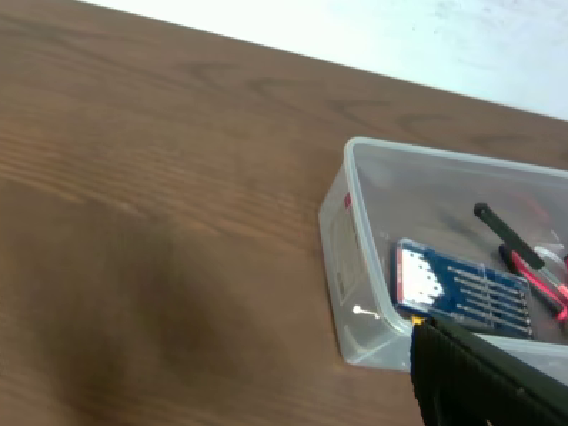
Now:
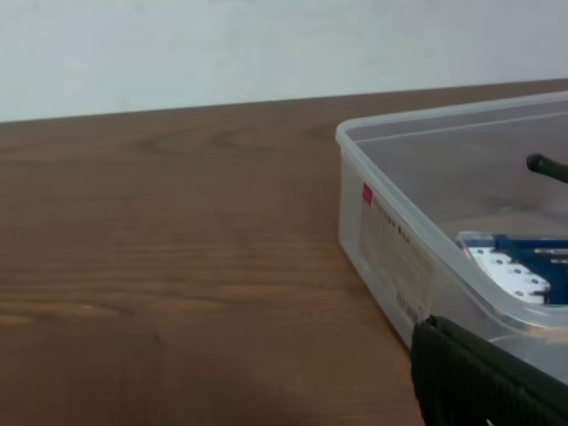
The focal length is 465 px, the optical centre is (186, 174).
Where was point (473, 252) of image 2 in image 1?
[405, 255]
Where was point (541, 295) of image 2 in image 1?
[434, 299]
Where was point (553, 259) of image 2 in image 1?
[456, 277]
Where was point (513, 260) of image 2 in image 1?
[430, 269]
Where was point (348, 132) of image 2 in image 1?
[355, 147]
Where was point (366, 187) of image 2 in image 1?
[348, 195]
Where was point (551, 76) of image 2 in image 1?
[558, 117]
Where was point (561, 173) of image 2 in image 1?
[493, 223]
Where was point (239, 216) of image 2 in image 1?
[252, 165]
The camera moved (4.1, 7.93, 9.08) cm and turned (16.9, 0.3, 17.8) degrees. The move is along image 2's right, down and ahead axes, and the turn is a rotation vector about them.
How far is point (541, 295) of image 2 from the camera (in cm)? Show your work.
In image 1: (434, 299)
Lens distortion: small
With the camera's turn undone = (434, 299) rotated by (-16.9, -0.3, -17.8) degrees = (508, 364)
Disparity in y = 364 − 295 = 69 px
Pixels from centre = 364 − 174 = 190 px
Depth = (focal length × move down − pixels from centre × move ahead) / disparity = (465 × 7.93 − 190 × 9.08) / 69 = (3687.45 − 1725.2) / 69 = 1962.25 / 69 = 28.4 cm
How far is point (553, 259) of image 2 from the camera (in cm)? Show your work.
In image 1: (456, 277)
Lens distortion: small
With the camera's turn undone = (456, 277) rotated by (-16.9, -0.3, -17.8) degrees = (518, 332)
Disparity in y = 332 − 259 = 73 px
Pixels from centre = 332 − 174 = 158 px
Depth = (focal length × move down − pixels from centre × move ahead) / disparity = (465 × 7.93 − 158 × 9.08) / 73 = (3687.45 − 1434.64) / 73 = 2252.81 / 73 = 30.9 cm
